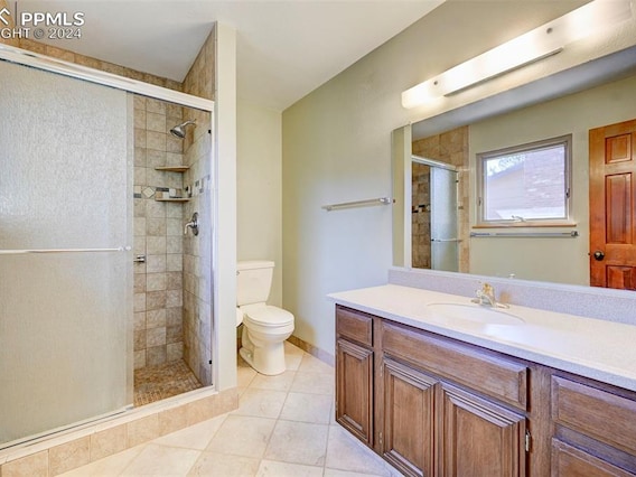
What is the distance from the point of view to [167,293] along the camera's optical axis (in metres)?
2.54

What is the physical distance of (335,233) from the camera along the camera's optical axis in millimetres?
2572

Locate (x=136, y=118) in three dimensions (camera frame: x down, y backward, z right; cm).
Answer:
(-87, -210, -132)

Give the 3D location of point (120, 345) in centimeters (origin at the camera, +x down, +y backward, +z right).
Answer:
(61, -165, -113)

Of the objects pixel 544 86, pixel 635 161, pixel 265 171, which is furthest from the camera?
pixel 265 171

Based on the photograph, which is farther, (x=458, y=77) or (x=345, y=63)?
(x=345, y=63)

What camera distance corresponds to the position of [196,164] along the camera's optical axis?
2.27 metres

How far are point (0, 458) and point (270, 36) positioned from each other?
106 inches

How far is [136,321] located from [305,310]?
4.78 ft

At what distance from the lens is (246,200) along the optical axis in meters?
2.95

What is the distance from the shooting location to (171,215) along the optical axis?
2551 mm

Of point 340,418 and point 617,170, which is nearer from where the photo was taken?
point 617,170

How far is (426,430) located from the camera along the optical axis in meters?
1.24

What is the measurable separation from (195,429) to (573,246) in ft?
7.07

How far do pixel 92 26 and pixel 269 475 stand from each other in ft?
9.08

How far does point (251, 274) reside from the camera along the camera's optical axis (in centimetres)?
265

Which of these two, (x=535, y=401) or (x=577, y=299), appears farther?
(x=577, y=299)

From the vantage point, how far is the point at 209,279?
6.49 feet

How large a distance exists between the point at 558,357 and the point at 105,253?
78.8 inches

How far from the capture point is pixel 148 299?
8.08 feet

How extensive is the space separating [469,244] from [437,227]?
22 centimetres

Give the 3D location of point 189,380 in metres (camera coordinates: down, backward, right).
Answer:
(1.07, -2.23, -0.98)

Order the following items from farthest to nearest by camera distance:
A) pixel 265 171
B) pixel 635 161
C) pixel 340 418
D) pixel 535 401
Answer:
pixel 265 171 → pixel 340 418 → pixel 635 161 → pixel 535 401
